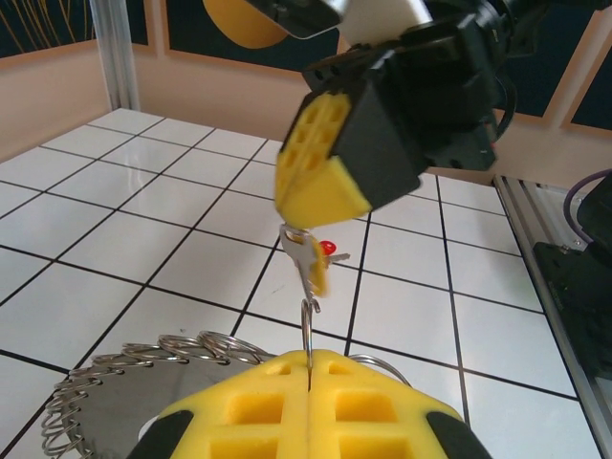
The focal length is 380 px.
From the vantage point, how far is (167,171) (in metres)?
0.55

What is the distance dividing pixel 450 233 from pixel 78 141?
0.57m

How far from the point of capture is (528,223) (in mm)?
548

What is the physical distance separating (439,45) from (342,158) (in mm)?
62

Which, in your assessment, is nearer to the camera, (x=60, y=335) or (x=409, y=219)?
(x=60, y=335)

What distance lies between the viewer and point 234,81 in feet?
2.29

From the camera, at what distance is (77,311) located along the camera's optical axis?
0.33 meters

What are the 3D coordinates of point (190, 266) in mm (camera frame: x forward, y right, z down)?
(393, -118, 36)

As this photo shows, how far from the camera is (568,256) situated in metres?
0.48

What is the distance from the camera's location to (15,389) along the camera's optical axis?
10.60 inches

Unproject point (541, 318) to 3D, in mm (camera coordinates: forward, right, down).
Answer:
(392, 248, 91)

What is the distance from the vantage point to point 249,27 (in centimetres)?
64.3

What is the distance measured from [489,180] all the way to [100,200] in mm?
627

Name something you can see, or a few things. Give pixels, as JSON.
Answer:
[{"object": "keys", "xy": [308, 259]}, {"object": "keyring", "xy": [143, 358]}]

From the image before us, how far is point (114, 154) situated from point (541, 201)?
678 mm

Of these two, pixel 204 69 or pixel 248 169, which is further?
pixel 204 69

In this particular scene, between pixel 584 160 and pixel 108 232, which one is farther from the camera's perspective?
pixel 584 160

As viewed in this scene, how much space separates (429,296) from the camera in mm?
400
